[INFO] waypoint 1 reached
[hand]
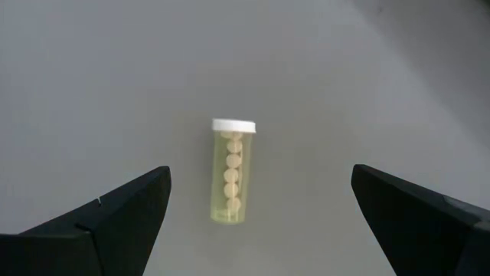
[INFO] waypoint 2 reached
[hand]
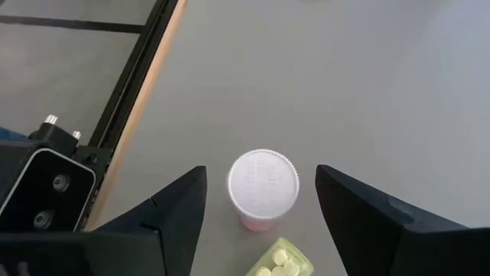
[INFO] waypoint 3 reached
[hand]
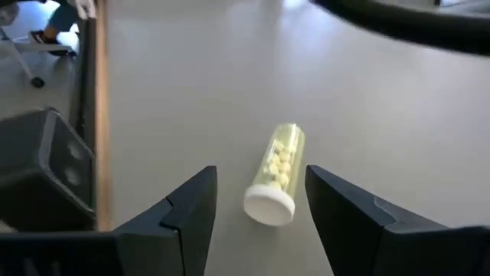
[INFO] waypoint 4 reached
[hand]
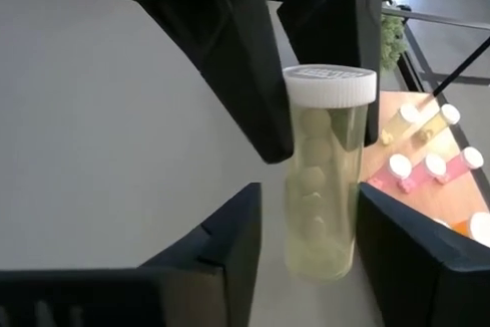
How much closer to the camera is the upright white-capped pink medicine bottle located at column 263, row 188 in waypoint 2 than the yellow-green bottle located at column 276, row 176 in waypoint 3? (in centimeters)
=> 4.5 centimeters
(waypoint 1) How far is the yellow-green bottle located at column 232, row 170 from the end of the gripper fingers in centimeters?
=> about 5.6 centimeters
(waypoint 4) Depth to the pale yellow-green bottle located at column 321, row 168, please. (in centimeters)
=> about 8.6 centimeters
